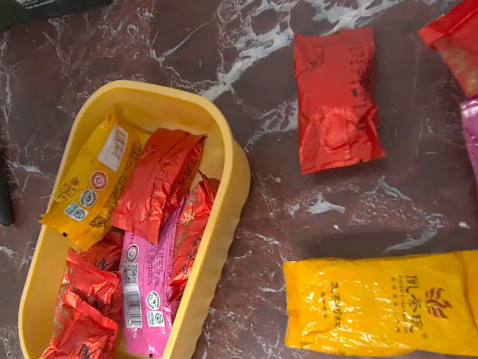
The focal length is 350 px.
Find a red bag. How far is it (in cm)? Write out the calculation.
Location: (338, 111)
Edges: (330, 35), (343, 166)
Apparent size = √((343 − 330)² + (166 − 35)²) = 132 px
True size ≈ 9.2 cm
Distance from the camera = focal length × true size / apparent size = 350 × 9.2 / 132 = 24.4 cm
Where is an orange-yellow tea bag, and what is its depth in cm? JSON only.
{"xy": [380, 307], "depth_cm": 20.7}
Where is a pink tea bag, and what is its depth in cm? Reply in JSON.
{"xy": [147, 261], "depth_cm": 28.8}
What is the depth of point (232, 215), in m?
0.265
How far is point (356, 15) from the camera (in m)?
0.264
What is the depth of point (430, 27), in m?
0.216
